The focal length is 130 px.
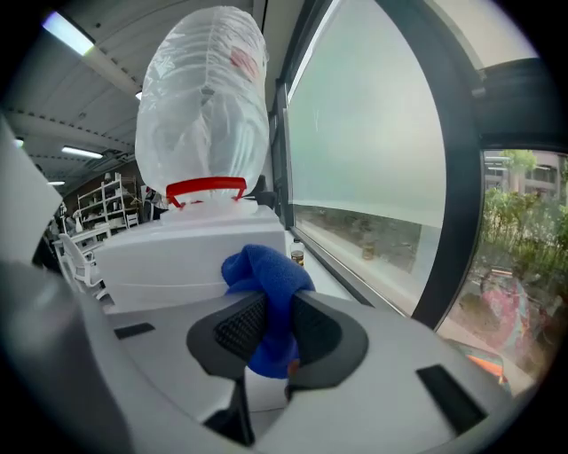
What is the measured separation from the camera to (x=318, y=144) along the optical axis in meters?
0.879

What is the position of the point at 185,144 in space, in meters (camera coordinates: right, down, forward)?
(-0.100, -0.083, 0.108)

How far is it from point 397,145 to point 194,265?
607 millimetres

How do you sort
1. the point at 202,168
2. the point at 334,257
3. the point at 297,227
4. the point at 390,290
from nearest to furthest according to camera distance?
the point at 202,168
the point at 390,290
the point at 334,257
the point at 297,227

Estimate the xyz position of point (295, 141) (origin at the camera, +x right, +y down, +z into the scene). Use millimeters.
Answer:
(129, -919, 1326)

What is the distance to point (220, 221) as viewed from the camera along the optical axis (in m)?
0.142

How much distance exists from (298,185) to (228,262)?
1.409 m

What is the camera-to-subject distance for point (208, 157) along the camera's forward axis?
5.41 inches

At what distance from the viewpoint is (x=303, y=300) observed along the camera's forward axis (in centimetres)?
8.2

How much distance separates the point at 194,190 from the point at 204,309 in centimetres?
14.0

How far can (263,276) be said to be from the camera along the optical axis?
0.100 m

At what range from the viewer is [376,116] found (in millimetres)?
371

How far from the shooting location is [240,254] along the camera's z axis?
11.4cm

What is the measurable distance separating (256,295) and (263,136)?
0.719ft

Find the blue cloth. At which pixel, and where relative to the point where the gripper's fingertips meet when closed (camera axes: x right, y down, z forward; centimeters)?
(267, 292), offset (-0.5, -0.2, -1.1)

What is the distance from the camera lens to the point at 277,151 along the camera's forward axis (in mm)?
2310

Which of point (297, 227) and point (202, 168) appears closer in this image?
point (202, 168)
